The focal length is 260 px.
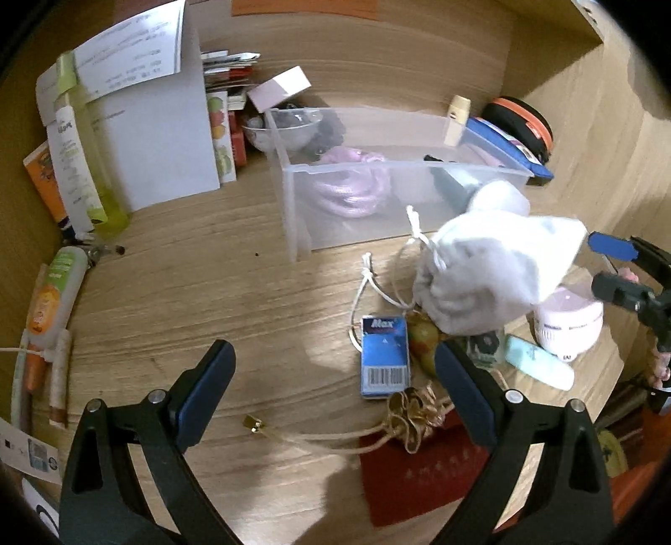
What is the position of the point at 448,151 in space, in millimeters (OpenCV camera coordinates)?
(166, -174, 321)

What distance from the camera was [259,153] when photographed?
1.081 ft

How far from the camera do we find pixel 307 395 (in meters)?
0.132

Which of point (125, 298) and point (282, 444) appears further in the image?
point (125, 298)

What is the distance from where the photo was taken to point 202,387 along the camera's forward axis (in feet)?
0.241

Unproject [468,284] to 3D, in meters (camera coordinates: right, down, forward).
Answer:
(0.066, 0.006, 0.115)

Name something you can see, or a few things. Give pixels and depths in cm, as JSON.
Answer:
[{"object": "blue box", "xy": [385, 356], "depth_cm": 13.8}]

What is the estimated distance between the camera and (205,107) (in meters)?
0.192

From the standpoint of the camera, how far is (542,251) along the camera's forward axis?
9.4cm

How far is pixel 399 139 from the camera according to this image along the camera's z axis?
30.7 centimetres

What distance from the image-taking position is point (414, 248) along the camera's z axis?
216mm

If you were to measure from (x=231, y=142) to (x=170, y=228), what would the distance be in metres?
0.116

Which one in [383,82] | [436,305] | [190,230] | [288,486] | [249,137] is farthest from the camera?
[383,82]

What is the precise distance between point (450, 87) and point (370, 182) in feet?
1.309

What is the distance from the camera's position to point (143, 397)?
0.114 metres

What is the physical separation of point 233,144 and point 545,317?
339mm

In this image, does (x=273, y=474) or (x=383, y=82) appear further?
(x=383, y=82)

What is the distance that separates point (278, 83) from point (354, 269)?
242 millimetres
